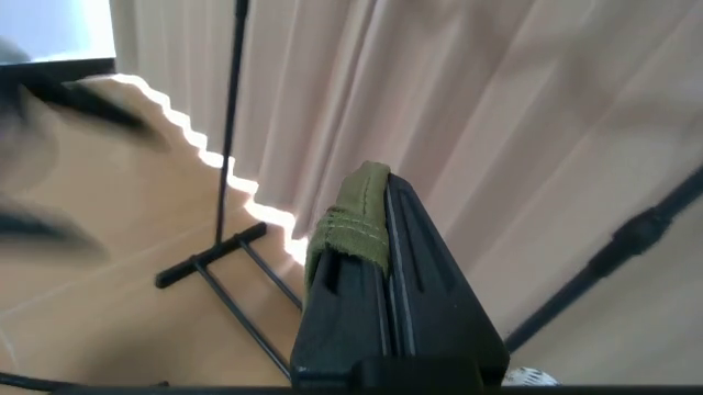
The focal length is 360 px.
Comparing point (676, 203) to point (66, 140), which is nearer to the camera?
point (676, 203)

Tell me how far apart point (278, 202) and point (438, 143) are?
0.594m

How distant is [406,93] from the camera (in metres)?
0.757

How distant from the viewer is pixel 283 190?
3.672 ft

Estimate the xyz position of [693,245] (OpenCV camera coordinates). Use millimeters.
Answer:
(592, 80, 598)

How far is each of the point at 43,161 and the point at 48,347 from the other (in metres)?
0.634

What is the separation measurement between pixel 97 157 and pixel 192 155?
298mm

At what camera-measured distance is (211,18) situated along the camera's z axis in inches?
37.52

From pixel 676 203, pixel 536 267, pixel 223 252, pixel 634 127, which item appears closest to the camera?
pixel 676 203

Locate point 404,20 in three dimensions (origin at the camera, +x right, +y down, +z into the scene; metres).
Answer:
(0.110, -0.339, 0.673)

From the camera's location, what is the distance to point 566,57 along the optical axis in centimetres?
57.3

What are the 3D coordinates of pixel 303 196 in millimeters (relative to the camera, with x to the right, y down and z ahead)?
(-132, -4, 1084)

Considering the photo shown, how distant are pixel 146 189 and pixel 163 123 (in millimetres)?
337

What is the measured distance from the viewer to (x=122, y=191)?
1.122m

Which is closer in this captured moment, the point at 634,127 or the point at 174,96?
the point at 634,127

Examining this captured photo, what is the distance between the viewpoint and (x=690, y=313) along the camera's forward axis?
651 mm

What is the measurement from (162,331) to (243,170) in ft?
1.855

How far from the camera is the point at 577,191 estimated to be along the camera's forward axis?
64.7cm

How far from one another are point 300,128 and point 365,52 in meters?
0.298

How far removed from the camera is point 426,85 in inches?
27.97

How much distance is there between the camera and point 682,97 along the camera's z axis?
508mm

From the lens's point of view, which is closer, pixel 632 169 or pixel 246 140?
pixel 632 169

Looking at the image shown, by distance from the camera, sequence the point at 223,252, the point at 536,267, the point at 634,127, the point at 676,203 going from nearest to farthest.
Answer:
the point at 676,203 → the point at 634,127 → the point at 536,267 → the point at 223,252
